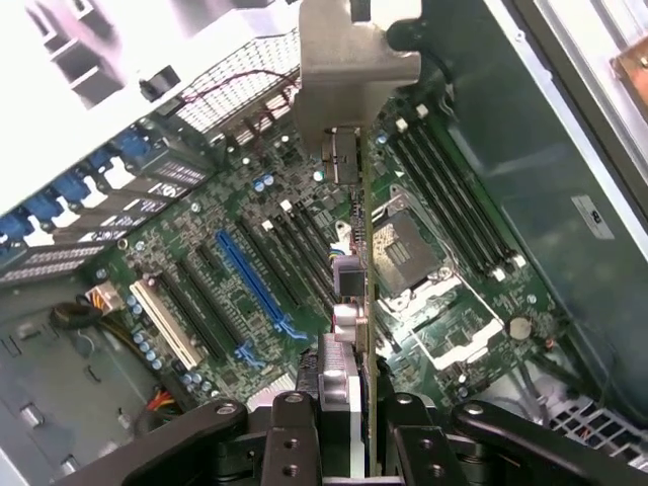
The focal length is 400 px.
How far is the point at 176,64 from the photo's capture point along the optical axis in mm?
186

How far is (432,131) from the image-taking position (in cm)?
33.0

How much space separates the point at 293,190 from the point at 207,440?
0.866 ft

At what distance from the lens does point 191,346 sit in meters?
0.34

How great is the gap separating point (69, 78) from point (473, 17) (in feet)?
0.99

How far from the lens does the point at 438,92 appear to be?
30.7 centimetres

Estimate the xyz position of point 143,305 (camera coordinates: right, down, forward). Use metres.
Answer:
(-0.149, 0.048, 0.328)

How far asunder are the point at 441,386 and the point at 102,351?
11.11 inches

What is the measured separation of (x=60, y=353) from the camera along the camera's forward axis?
27.3cm

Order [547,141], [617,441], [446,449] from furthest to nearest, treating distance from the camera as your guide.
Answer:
[617,441], [547,141], [446,449]

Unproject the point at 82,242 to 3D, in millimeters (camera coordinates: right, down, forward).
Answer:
(-174, -4, 285)

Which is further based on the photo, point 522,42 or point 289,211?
point 289,211

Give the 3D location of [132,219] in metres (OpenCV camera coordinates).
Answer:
(-0.149, -0.022, 0.309)

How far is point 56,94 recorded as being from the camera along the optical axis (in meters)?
0.35

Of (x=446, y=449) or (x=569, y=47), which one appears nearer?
(x=446, y=449)

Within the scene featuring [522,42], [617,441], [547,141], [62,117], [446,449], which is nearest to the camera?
[446,449]

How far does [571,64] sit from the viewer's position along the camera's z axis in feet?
0.61

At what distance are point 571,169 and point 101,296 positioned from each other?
338 mm

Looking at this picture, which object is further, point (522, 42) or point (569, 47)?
point (569, 47)

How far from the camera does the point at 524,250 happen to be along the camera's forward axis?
1.104 ft

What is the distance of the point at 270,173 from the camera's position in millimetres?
336

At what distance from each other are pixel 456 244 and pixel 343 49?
276mm

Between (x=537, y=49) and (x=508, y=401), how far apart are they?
0.29 m
